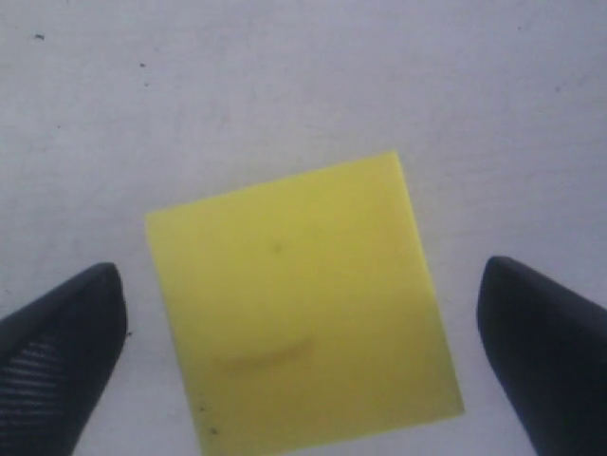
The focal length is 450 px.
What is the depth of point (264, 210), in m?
0.10
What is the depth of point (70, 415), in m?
0.10
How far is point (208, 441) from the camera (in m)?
0.10
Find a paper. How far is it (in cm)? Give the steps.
Position in the image: (296, 284)
Edges: (176, 345), (430, 282)
Size in pixels = sqrt((430 - 176)**2 + (345 - 282)**2) = 262 px
Physical size ~ 5.7 cm
Depth = focal length * physical size / size in pixels = 450 * 5.7 / 262 = 9.8 cm
